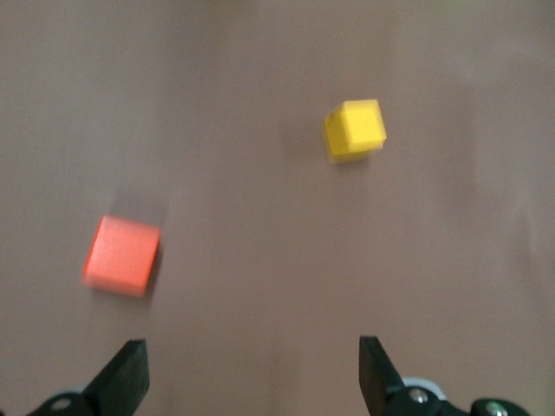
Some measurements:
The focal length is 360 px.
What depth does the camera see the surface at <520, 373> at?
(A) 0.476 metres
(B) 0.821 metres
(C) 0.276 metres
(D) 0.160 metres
A
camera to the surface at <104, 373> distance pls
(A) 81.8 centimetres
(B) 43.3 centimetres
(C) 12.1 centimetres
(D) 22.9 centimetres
C
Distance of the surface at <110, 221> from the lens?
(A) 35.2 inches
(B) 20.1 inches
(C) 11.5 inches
C
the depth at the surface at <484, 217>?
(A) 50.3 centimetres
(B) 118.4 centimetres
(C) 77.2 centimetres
A
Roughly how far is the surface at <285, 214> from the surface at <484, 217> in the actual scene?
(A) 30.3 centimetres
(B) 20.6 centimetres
A
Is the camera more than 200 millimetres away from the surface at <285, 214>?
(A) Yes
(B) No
A
